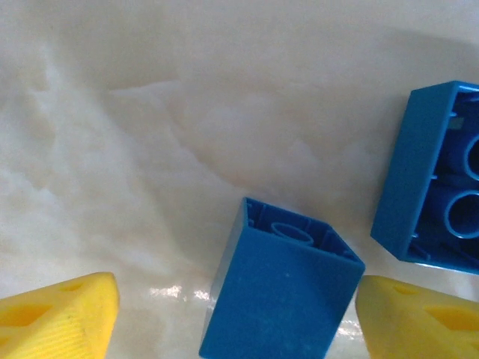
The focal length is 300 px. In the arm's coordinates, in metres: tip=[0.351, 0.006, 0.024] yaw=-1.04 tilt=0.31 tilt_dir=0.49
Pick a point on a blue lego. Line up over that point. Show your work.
Blue lego: at (281, 295)
Where the gripper would land: (237, 289)
Offset right in the image ≈ 0.011 m
Offset up in the image ≈ 0.010 m (as if seen from straight overhead; perspective puts the point's pixel below the landing spot)
Image right, in the arm's axes = (cos(yaw), sin(yaw)) = (cos(-1.04), sin(-1.04)) = (0.506, -0.862)
Image up, in the arm's axes = (-sin(yaw), cos(yaw)) = (0.862, 0.506)
Move = offset right * image right + offset up * image up = 0.011 * (0.506, -0.862) + 0.010 * (0.862, 0.506) = (0.014, -0.004) m
Goal = tip + move = (0.351, 0.006) + (0.014, -0.004) = (0.365, 0.002) m
Length of the move = sqrt(0.014^2 + (-0.004)^2) = 0.015 m
Lined up before the move (within 0.02 m)? 0.015 < 0.02, so yes
